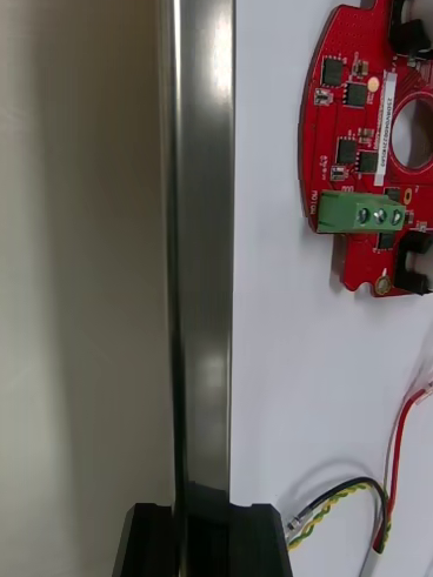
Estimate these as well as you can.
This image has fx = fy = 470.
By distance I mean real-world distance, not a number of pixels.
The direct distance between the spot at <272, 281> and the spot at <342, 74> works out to 6.9 centimetres.
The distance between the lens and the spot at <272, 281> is 15.7 centimetres.
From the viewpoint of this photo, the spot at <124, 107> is 11.4 centimetres away.
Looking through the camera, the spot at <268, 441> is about 17.4 centimetres away.
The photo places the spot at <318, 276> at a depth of 16.6 centimetres.
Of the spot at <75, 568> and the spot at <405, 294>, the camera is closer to the spot at <75, 568>.
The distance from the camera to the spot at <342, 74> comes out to 14.6 centimetres.
